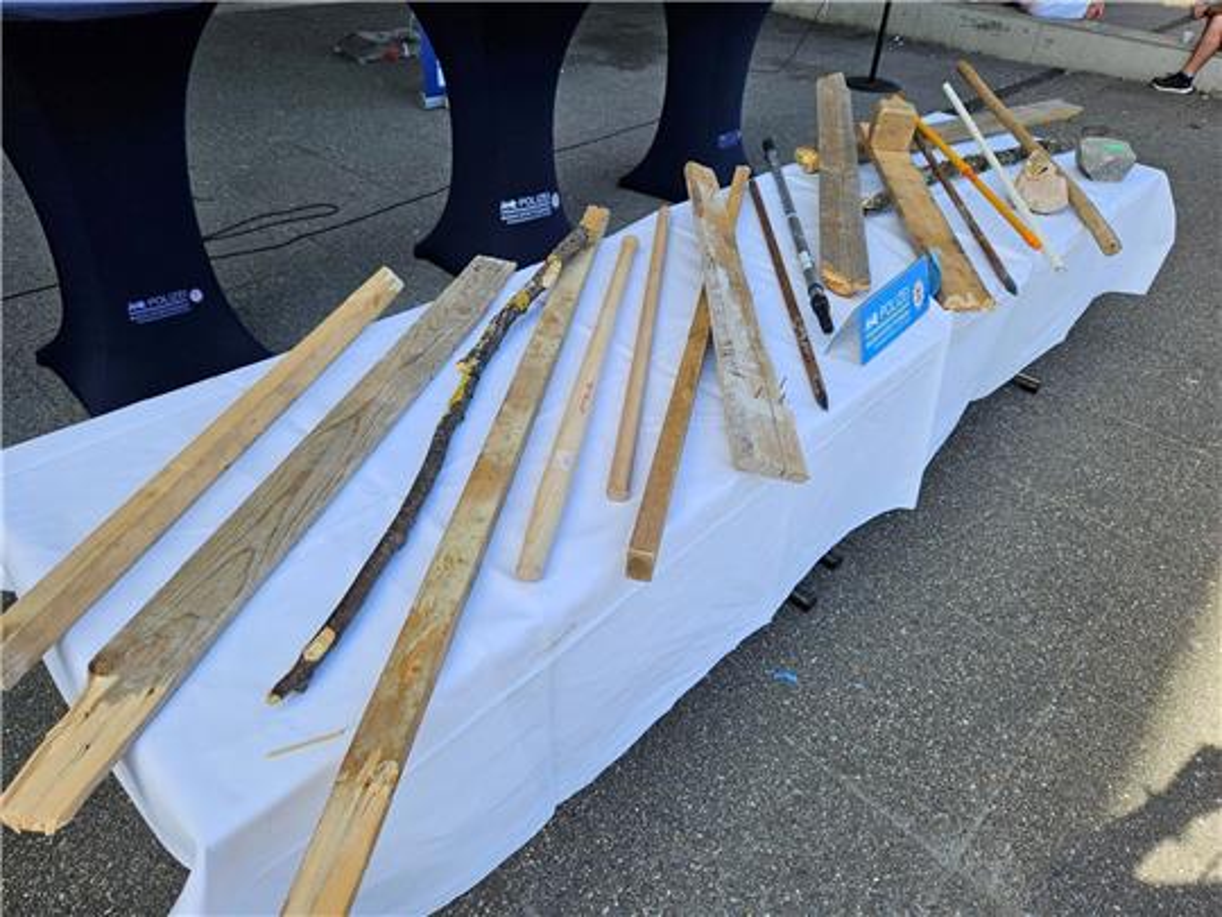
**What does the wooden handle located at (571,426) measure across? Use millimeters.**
34 millimeters

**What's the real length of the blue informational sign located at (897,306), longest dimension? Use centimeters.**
21.9 centimeters

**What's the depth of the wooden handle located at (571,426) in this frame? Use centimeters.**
158.7 centimeters

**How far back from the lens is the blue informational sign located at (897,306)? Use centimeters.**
184.6 centimeters

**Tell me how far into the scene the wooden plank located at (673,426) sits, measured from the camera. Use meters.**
1.587 meters

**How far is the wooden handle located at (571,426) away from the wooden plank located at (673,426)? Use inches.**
6.0 inches

